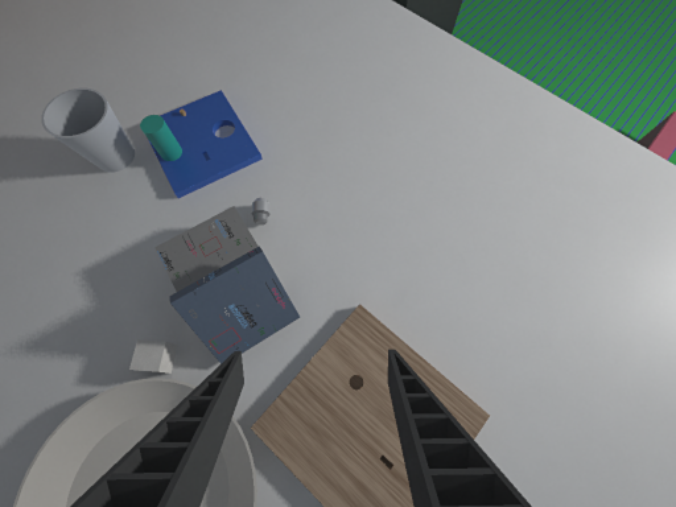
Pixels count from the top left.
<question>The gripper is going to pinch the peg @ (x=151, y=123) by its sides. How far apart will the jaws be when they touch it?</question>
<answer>3 cm.</answer>
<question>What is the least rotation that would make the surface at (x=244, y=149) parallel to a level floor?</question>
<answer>0°.</answer>
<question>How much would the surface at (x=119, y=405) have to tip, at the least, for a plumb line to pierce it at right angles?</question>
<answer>38°.</answer>
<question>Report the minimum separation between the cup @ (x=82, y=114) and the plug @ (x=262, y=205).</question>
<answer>21 cm.</answer>
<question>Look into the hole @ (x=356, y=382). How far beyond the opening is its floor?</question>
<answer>1 cm.</answer>
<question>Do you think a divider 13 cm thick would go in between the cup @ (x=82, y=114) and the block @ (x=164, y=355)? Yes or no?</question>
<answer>Yes.</answer>
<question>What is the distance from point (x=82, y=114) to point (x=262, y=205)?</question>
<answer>29 cm.</answer>
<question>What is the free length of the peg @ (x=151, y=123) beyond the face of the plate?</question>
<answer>6 cm.</answer>
